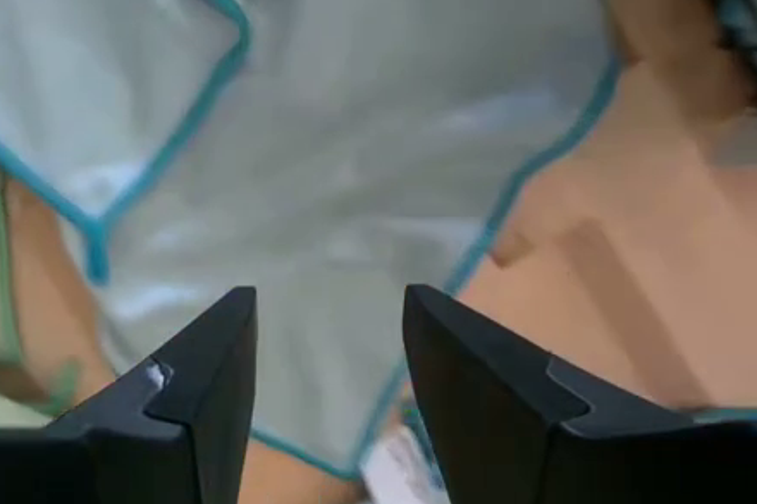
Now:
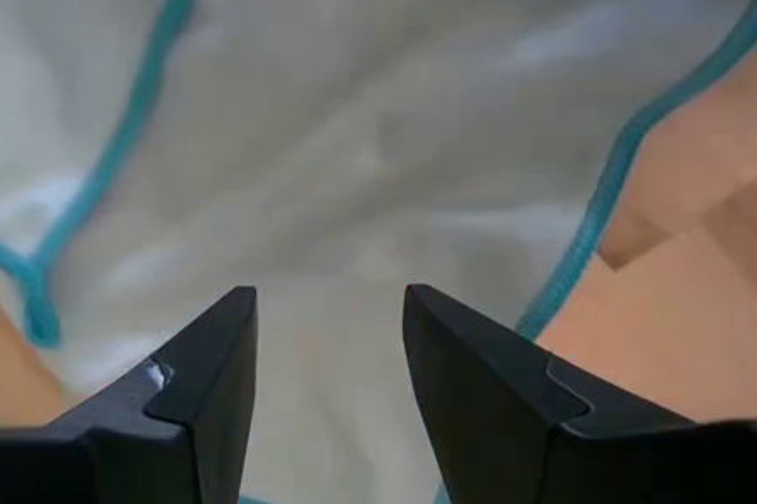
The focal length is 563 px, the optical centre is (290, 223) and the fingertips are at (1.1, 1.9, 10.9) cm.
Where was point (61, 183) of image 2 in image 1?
[125, 167]
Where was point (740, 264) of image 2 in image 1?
[578, 273]
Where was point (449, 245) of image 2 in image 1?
[393, 241]
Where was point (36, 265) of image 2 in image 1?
[101, 225]
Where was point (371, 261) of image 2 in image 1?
[339, 248]
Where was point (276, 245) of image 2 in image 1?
[273, 230]
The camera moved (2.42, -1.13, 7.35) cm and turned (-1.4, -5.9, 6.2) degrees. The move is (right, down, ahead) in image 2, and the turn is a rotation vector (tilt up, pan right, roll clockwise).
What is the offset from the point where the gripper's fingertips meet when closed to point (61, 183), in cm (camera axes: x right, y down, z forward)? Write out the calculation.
In image 1: (125, 167)
Lens distortion: small
With the camera's turn undone = (125, 167) rotated by (1.4, 5.9, -6.2) degrees = (180, 169)
Disparity in x = 180 - 61 = 119 px
Pixels from centre = 180 - 290 = -110 px
Depth = (focal length * move right - pixels from centre * move ahead) / disparity = (563 * 2.42 - (-110) * 7.35) / 119 = (1362.46 - (-808.5)) / 119 = 2170.96 / 119 = 18.2 cm
Right of the camera = (x - centre x) * depth / focal length = (61 - 290) * 18.2 / 563 = -7.4 cm
Down from the camera = (y - centre y) * depth / focal length = (183 - 223) * 18.2 / 563 = -1.3 cm
From the fingertips = (right, down, depth) - fingertips = (-7.4, -1.3, 18.2) - (1.1, 1.9, 10.9) = (-8.5, -3.2, 7.3) cm
Is that point where the fingertips would close? no
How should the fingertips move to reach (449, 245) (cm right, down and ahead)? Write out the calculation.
In image 1: (393, 241)
Lens distortion: small
With the camera's turn undone = (393, 241) rotated by (1.4, 5.9, -6.2) degrees = (455, 213)
Disparity in y = 213 - 245 = -32 px
Pixels from centre = 213 - 223 = -10 px
Depth = (focal length * move down - pixels from centre * move ahead) / disparity = (563 * (-1.13) - (-10) * 7.35) / (-32) = (-636.19 - (-73.5)) / (-32) = -562.69 / (-32) = 17.6 cm
Right of the camera = (x - centre x) * depth / focal length = (449 - 290) * 17.6 / 563 = 5.0 cm
Down from the camera = (y - centre y) * depth / focal length = (245 - 223) * 17.6 / 563 = 0.7 cm
From the fingertips = (right, down, depth) - fingertips = (5.0, 0.7, 17.6) - (1.1, 1.9, 10.9) = (3.9, -1.2, 6.7) cm
Is that point where the fingertips would close? no
